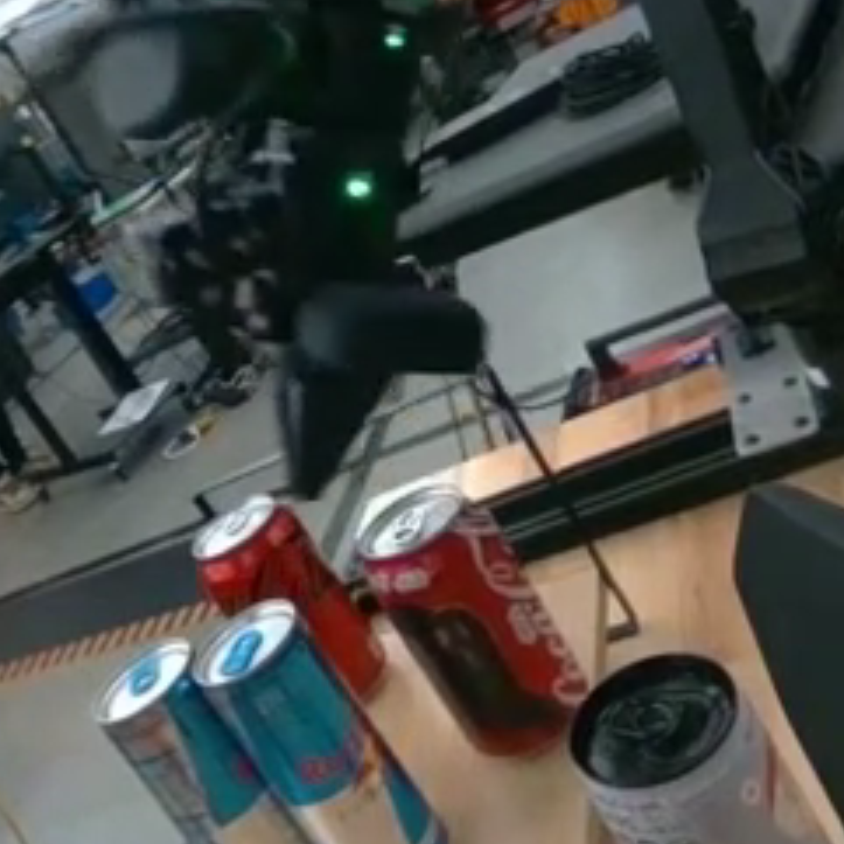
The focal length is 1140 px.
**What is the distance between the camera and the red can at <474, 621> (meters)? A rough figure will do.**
about 0.50 m

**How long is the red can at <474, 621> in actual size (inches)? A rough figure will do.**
about 5 in

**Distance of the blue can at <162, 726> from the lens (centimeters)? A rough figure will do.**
about 49 cm

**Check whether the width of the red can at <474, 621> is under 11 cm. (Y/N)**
Y

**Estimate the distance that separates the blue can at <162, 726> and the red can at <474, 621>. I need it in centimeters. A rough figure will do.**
about 14 cm

